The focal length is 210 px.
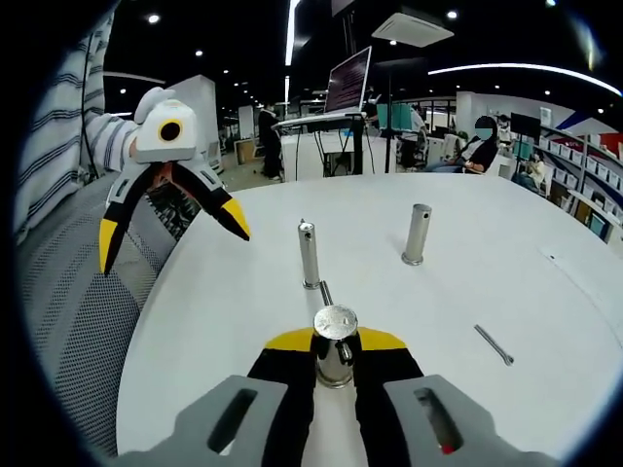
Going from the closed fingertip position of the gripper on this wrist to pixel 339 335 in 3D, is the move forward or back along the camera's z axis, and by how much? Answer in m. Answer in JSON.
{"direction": "back", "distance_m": 0.045}

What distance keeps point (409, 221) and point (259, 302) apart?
9.61 inches

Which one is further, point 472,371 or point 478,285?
point 478,285

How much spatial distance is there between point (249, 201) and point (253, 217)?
0.290 feet

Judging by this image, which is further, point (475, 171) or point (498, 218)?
point (475, 171)

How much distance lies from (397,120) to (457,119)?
459.4 centimetres

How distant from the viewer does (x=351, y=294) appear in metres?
0.18

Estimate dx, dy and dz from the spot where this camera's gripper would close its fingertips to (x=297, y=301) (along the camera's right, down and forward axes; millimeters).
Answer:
(-28, -5, 53)

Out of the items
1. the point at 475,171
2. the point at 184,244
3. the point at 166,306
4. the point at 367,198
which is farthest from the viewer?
the point at 475,171

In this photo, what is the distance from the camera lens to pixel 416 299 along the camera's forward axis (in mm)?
171

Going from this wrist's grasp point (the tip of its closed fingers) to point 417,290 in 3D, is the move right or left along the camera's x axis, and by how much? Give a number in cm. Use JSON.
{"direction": "right", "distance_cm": 8.5}

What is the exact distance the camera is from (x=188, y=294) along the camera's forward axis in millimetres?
183

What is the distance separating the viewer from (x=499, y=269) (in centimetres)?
18.7

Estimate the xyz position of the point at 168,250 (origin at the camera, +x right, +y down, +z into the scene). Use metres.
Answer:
(-0.250, 0.019, 0.263)

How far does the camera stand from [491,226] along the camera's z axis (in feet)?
0.92

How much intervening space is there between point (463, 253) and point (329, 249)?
175 millimetres

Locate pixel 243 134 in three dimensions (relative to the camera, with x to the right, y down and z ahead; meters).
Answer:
(-2.194, -2.829, 4.817)

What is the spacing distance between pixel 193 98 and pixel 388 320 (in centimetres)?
450.2

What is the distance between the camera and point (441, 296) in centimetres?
16.9

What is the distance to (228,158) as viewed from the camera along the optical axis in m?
4.68

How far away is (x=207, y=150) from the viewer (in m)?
3.42

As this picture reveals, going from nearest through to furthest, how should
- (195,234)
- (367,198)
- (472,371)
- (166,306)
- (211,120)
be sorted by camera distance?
(472,371)
(166,306)
(195,234)
(367,198)
(211,120)

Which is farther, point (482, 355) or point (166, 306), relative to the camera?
point (166, 306)

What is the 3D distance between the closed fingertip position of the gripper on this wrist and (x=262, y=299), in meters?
0.08

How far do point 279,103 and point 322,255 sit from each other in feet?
19.08

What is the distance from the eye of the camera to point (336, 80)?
64.5 cm

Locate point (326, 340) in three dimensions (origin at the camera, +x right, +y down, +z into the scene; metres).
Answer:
(0.001, 0.044, 0.082)
